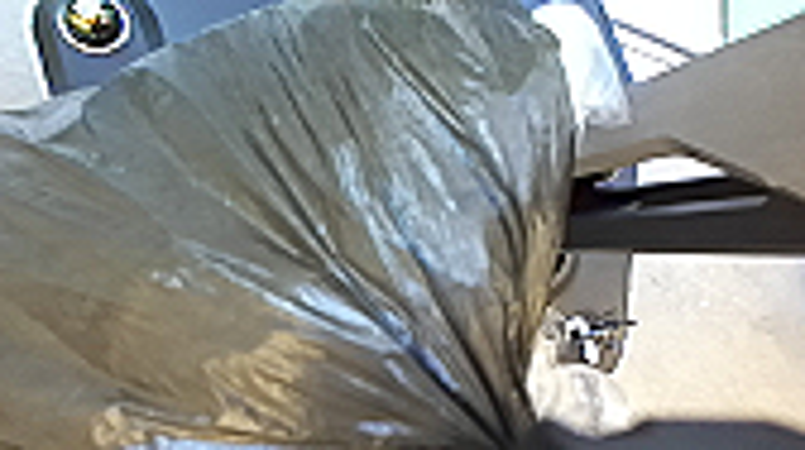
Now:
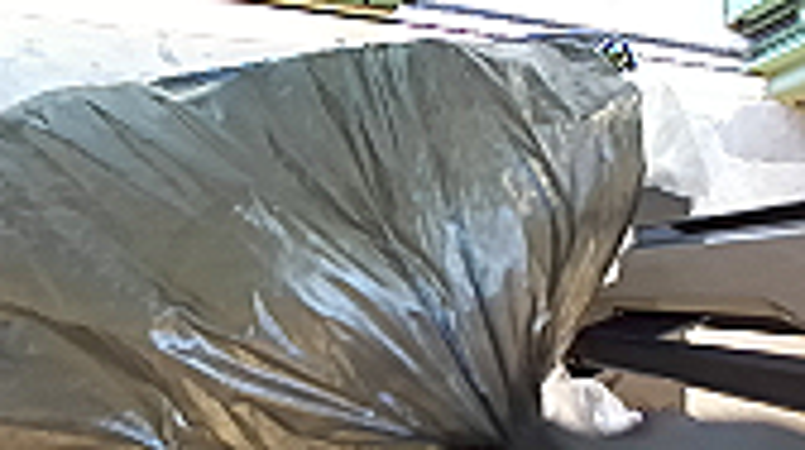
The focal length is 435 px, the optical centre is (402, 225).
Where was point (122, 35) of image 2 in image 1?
out of view
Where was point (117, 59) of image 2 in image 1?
out of view
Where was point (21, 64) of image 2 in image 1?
out of view
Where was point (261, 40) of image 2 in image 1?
out of view
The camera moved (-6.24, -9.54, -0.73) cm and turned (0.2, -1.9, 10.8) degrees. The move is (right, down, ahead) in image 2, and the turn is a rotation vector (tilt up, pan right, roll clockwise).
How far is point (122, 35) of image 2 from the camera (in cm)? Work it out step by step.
In image 1: out of view, so can't triangulate
Depth ≈ 67.7 cm
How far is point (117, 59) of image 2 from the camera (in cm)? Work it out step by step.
In image 1: out of view, so can't triangulate
Depth ≈ 66.7 cm
